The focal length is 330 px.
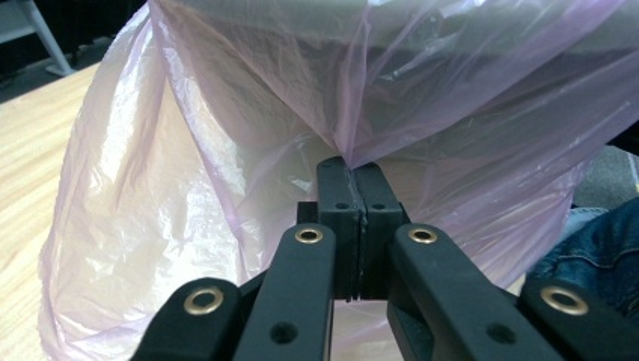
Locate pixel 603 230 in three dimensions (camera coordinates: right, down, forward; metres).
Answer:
(0.245, 0.043, 0.280)

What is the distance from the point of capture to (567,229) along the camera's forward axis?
315 millimetres

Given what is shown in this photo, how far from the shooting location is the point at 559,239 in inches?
12.14

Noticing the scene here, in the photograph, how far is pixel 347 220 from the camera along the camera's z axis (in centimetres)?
8.2

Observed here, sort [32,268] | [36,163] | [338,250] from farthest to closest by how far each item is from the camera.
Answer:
1. [36,163]
2. [32,268]
3. [338,250]

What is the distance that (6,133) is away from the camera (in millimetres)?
363

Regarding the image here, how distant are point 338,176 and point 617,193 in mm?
1499

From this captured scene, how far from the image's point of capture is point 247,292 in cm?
6.6

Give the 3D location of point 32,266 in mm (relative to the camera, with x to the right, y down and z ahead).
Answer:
(-215, 65, 243)

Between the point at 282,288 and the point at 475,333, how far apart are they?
0.105ft

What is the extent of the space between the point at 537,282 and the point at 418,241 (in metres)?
0.023

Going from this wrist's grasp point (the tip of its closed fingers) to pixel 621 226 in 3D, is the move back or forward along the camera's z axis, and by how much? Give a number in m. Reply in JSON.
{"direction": "forward", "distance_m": 0.154}

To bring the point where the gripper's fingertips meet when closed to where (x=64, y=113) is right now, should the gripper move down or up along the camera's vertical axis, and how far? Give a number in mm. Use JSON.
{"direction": "up", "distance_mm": 89}

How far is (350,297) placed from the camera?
8.9cm

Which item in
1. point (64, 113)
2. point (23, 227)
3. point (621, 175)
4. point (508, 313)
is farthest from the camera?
point (621, 175)

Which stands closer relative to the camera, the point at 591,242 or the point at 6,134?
the point at 591,242

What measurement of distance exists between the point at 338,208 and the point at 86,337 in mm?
203

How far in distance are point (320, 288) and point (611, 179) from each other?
62.34 inches

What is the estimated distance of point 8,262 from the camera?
245 mm

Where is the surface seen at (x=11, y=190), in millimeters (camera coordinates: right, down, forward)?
(-284, 9, 299)

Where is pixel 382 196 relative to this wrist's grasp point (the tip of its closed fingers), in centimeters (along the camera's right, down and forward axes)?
(0.8, -0.3, -2.4)

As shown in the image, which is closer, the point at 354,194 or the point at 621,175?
the point at 354,194

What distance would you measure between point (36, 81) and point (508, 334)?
2.347 metres

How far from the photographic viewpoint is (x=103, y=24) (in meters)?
2.042

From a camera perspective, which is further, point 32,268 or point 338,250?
point 32,268

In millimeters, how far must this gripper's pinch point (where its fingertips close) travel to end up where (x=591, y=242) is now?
283

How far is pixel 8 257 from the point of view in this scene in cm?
24.8
